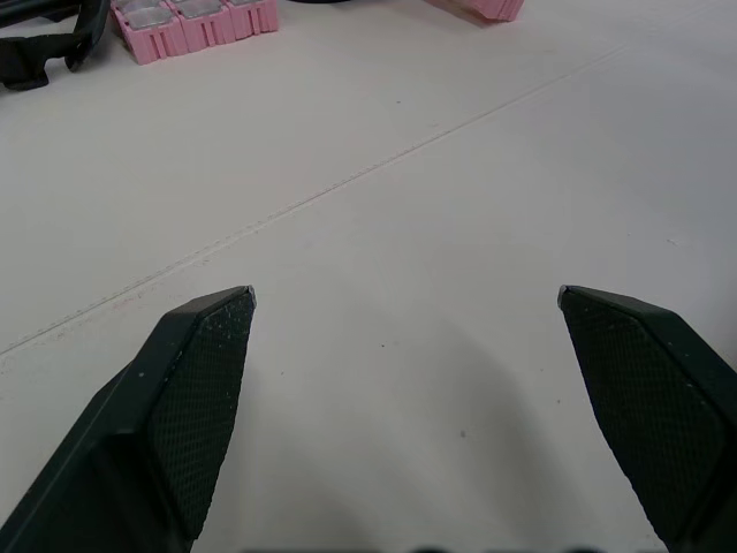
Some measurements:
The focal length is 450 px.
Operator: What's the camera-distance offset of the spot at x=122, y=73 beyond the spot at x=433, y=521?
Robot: Just about 14.8 centimeters.
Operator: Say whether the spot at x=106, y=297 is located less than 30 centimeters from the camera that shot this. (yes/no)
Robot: yes
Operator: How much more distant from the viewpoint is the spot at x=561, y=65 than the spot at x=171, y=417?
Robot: The spot at x=561, y=65 sits 21.7 centimeters further back.
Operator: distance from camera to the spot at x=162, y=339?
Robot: Looks like 6.9 centimeters.
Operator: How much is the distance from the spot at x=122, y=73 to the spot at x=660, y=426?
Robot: Around 30.1 centimeters.
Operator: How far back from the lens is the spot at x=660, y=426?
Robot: Roughly 6.9 centimeters from the viewpoint.
